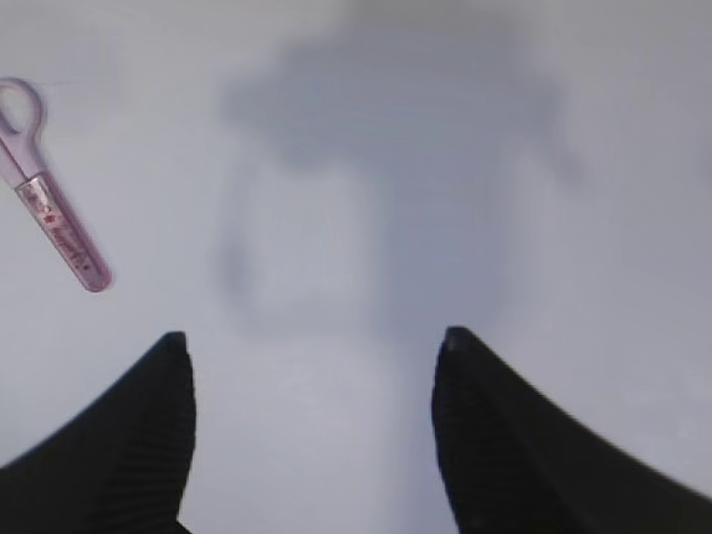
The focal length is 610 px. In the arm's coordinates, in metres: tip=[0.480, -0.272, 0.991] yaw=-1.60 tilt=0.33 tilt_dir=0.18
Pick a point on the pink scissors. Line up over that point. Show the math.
Pink scissors: at (11, 155)
Spot straight below the gripper: (331, 226)
Gap right in the image ~ -0.168 m
Gap up in the image ~ 0.037 m
Image right, in the arm's axes = (cos(yaw), sin(yaw)) = (cos(-1.60), sin(-1.60)) = (-0.029, -1.000)
Image up, in the arm's axes = (-sin(yaw), cos(yaw)) = (1.000, -0.029)
Move = gap right * image right + gap up * image up = -0.168 * (-0.029, -1.000) + 0.037 * (1.000, -0.029) = (0.042, 0.167) m
New position = tip + move = (0.480, -0.272) + (0.042, 0.167) = (0.522, -0.105) m
Distance to move = sqrt(0.042**2 + 0.167**2) = 0.172 m
Lined up to begin with (within 0.02 m)? 0.172 >= 0.02, so no
